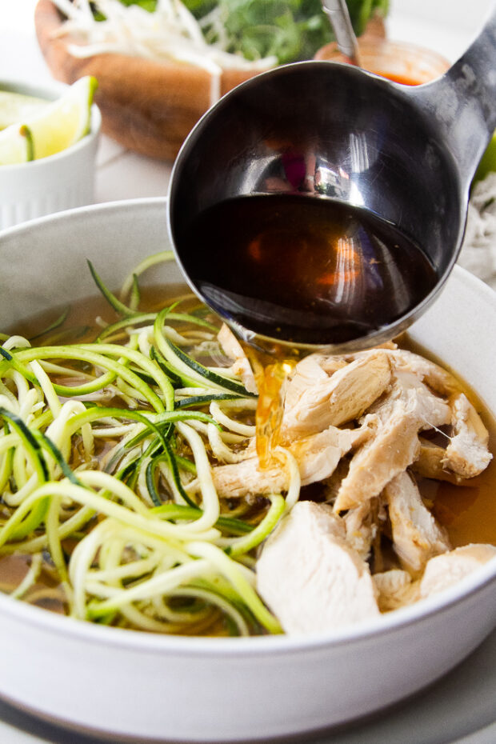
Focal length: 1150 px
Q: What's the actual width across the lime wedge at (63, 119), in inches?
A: Approximately 0.8 in
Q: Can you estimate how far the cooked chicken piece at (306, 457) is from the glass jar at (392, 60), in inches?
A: Approximately 10.9 in
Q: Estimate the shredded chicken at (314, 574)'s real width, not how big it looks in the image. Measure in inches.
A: Approximately 1.3 in
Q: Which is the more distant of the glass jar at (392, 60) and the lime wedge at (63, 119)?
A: The glass jar
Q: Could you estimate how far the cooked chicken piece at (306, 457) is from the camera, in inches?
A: Approximately 15.6 in
